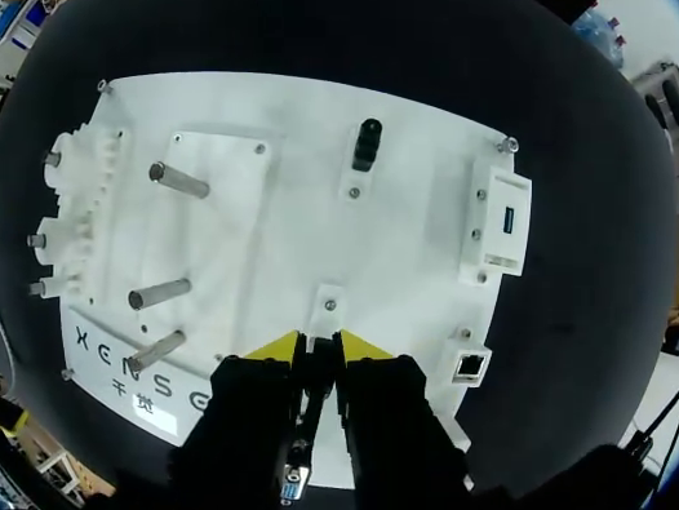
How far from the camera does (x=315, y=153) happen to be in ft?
0.418

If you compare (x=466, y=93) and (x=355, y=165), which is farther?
(x=466, y=93)

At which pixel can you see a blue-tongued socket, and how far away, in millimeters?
(509, 220), 111 millimeters

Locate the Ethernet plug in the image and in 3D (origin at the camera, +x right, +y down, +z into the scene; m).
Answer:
[300,470], at (-0.017, 0.101, 0.097)

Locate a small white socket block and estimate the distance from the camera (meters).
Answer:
(469, 367), 0.120 meters

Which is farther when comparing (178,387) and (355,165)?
(178,387)

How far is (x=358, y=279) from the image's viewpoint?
13.1 cm

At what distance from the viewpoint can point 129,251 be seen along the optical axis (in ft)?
0.415

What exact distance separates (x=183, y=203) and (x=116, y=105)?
0.106 m

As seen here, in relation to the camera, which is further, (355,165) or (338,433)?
(338,433)

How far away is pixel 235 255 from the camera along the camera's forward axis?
0.126 m

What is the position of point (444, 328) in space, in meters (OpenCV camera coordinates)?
(0.055, 0.039, 0.133)

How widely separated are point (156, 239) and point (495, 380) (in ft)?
0.722

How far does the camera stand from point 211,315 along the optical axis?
127 mm

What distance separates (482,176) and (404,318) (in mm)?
81

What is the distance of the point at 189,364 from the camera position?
131 mm

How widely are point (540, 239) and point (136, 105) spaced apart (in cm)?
27.6

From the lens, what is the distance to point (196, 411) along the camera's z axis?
132 millimetres

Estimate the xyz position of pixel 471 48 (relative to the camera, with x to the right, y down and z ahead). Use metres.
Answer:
(0.094, -0.141, 0.132)

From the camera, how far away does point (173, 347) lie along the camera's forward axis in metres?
0.113
